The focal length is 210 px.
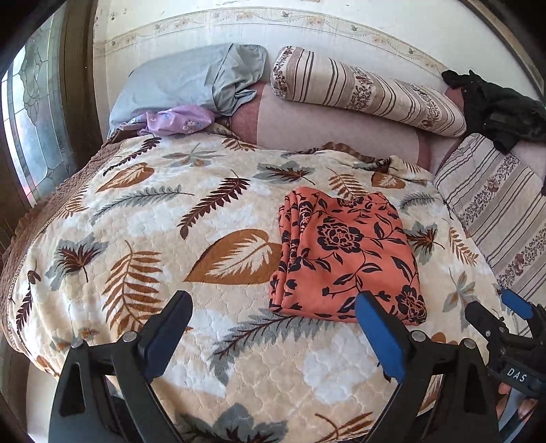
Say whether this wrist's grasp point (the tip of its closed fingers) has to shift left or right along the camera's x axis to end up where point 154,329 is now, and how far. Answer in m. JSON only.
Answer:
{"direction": "left", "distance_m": 0.049}

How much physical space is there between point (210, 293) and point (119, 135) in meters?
0.721

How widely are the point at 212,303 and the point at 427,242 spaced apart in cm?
48.0

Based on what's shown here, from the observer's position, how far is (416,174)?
620 millimetres

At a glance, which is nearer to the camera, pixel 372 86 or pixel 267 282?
pixel 267 282

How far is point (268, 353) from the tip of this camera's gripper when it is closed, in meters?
0.141

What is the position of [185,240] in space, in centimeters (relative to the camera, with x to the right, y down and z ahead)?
(-14.8, 0.9, 33.6)

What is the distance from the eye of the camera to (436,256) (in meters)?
0.375

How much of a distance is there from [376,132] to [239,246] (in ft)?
2.074

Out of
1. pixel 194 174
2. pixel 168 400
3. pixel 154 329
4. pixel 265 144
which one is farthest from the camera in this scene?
pixel 265 144

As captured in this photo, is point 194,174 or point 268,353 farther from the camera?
point 194,174

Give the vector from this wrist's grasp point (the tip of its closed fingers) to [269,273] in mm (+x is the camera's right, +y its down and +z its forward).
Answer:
(-5, 23, 182)

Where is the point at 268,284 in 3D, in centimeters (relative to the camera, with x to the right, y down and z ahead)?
(-0.6, 7.2, 29.6)

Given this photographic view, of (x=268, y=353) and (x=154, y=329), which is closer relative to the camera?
(x=154, y=329)

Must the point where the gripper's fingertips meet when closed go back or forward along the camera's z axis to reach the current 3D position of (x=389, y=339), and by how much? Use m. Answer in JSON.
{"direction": "back", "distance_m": 0.059}

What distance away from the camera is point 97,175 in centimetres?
44.3

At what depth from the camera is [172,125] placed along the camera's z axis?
0.531 metres

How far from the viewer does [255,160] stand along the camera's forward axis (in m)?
0.566

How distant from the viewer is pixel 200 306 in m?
0.255

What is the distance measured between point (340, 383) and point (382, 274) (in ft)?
0.525

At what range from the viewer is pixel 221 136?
2.047ft

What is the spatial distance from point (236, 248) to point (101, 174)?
1.640ft

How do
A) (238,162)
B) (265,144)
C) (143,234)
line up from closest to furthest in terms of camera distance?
(143,234) < (238,162) < (265,144)

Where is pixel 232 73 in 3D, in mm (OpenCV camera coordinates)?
(-144, -579, 579)

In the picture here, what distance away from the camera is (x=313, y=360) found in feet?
0.721

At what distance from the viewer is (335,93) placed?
1.647ft

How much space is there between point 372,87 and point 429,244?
1.554 feet
